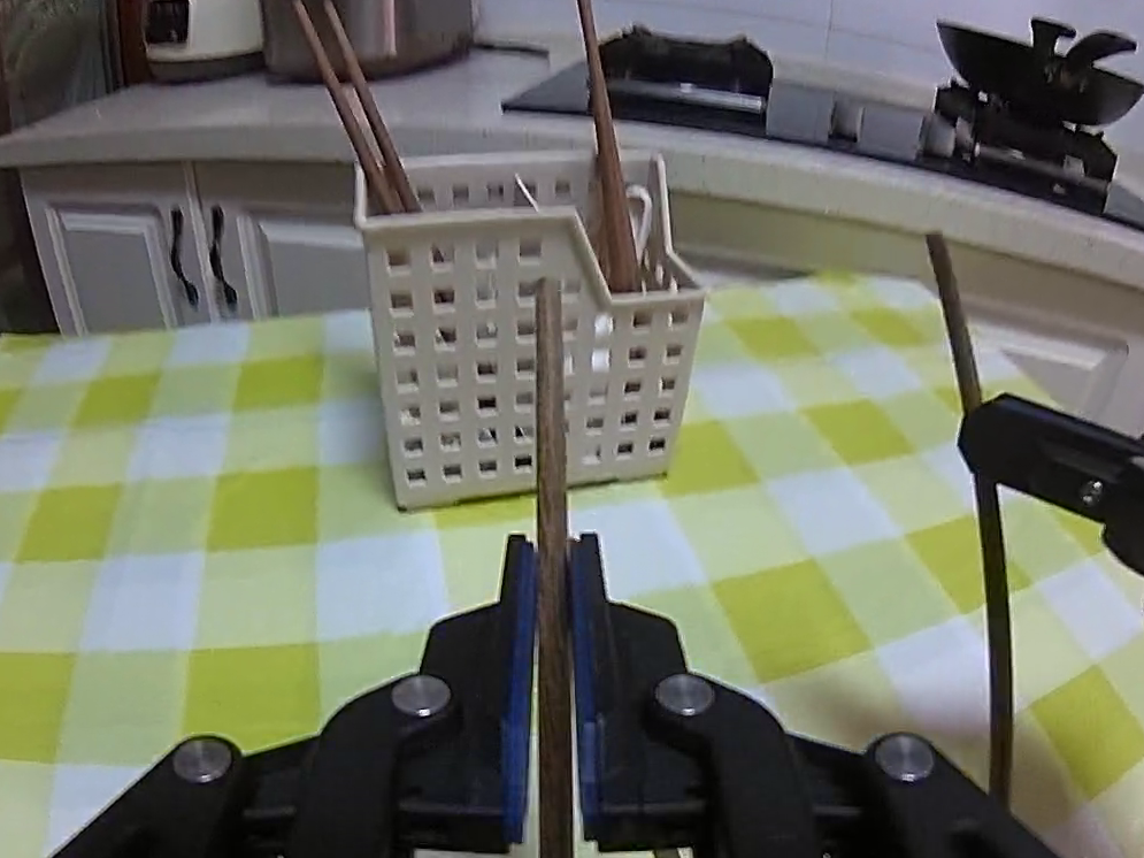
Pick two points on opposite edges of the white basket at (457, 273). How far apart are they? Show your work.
Physical size ≈ 14.0 cm
Opposite edges: (373, 339), (703, 295)
Size in pixels = √((703 − 373)² + (339 − 295)²) = 333 px
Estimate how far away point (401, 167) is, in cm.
31.6
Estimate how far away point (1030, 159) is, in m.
0.69
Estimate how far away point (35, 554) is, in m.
0.28
